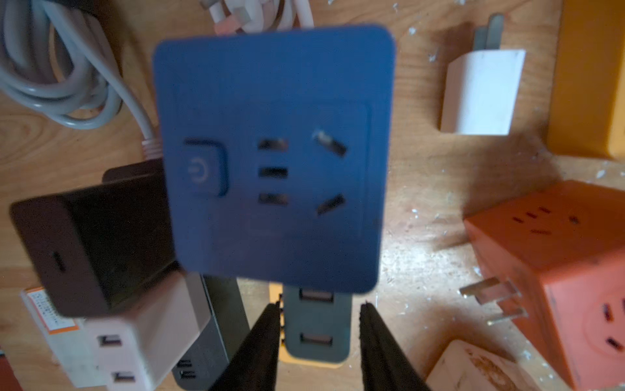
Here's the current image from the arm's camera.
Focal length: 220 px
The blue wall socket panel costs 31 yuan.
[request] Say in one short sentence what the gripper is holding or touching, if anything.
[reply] The gripper's dark fingers are at the bottom of the view, and they don't appear to be clearly holding anything.
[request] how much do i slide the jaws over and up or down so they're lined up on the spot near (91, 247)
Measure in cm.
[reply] The planar move that aligns the end effector with the spot near (91, 247) is 8.4 cm left and 3.3 cm up.
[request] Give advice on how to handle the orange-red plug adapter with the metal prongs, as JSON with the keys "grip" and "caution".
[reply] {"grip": "Hold it by its plastic sides", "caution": "Avoid pressing on or bending the metal prongs"}
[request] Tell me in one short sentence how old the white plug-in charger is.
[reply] I can't tell the charger's age from a photo.
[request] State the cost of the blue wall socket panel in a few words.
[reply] 31 yuan
